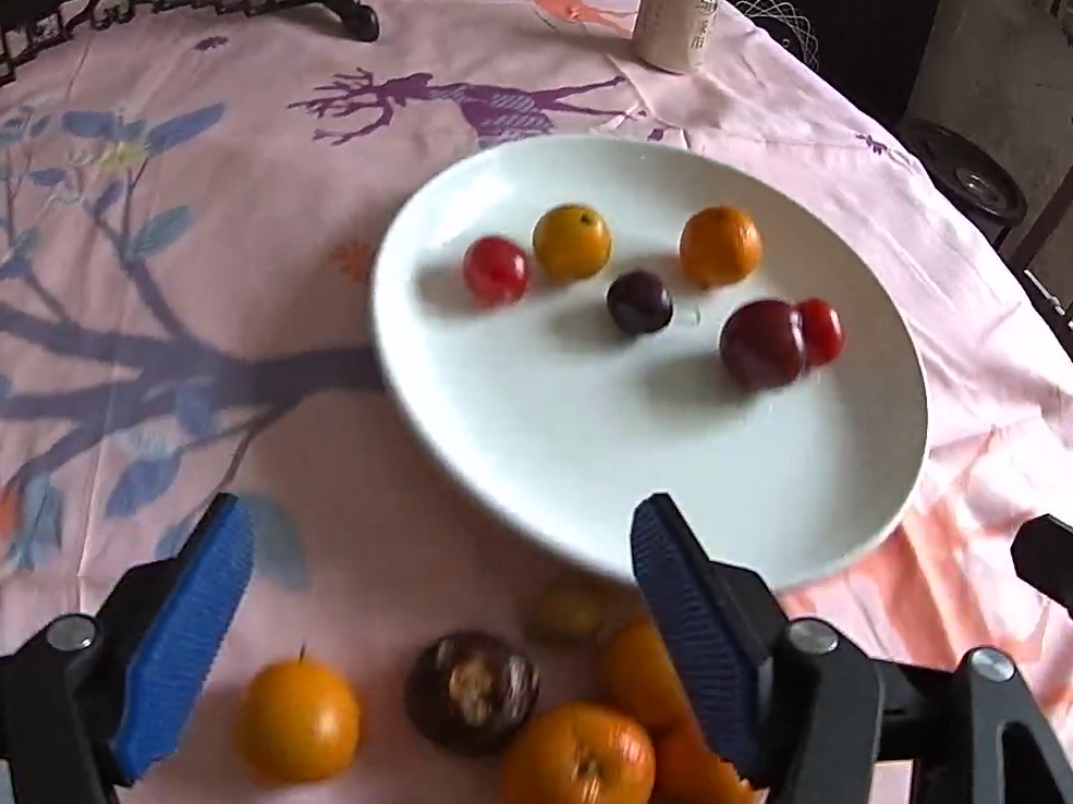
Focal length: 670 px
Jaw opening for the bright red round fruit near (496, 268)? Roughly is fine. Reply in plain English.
Just about 0.03 meters.
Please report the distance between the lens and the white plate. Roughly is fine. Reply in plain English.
Roughly 0.26 meters.
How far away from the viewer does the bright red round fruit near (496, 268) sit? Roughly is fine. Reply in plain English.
Somewhere near 0.28 meters.
